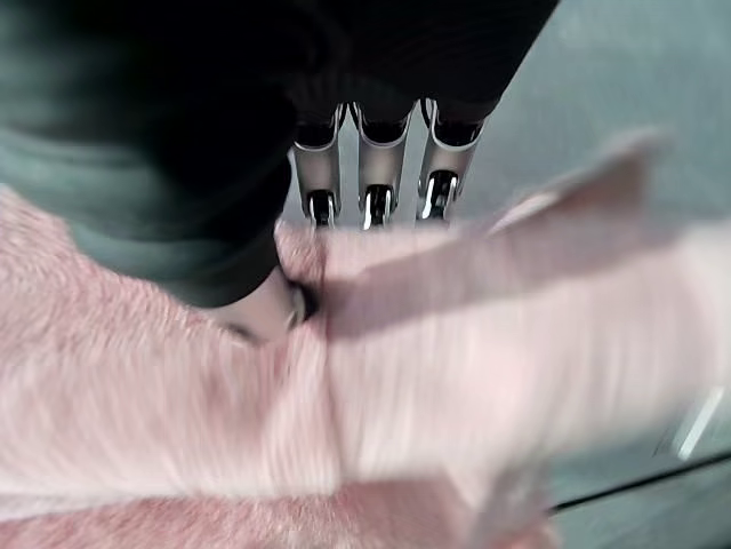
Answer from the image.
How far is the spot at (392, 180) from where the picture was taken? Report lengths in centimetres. Depth: 14.9 centimetres.
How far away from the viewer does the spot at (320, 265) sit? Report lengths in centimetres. Roughly 12.8 centimetres.
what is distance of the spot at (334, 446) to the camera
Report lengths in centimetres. Estimated at 11.8 centimetres.
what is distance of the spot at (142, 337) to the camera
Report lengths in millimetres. Roughly 110 millimetres.
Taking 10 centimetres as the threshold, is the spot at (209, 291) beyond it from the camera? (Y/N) N
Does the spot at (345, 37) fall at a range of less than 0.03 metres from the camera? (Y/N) N
